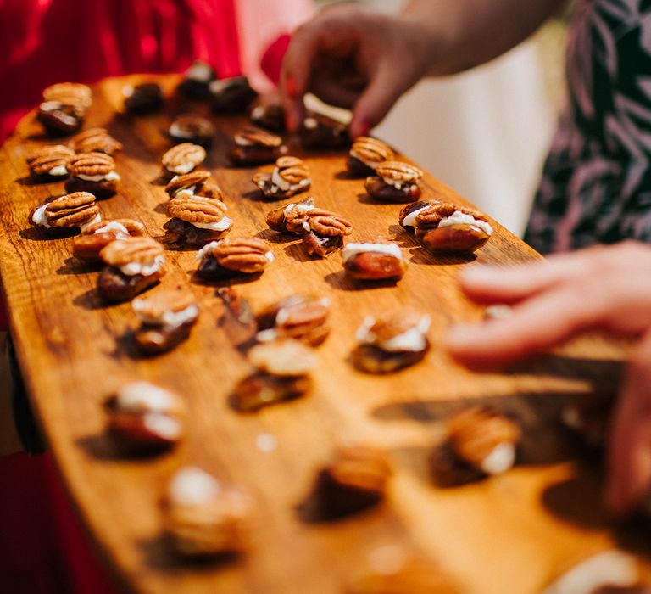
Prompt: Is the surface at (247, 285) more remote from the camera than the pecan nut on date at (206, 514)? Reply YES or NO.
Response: YES

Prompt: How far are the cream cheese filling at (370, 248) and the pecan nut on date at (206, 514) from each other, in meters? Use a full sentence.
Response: The segment joining the cream cheese filling at (370, 248) and the pecan nut on date at (206, 514) has a length of 0.198m.

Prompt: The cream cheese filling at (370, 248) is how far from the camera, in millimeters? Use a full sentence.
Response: The camera sees the cream cheese filling at (370, 248) at a depth of 545mm.

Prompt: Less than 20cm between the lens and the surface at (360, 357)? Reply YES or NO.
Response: NO

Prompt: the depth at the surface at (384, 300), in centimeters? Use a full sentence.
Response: From where the picture was taken, the surface at (384, 300) is about 53.5cm away.

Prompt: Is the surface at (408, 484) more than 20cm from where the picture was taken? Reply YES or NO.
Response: YES

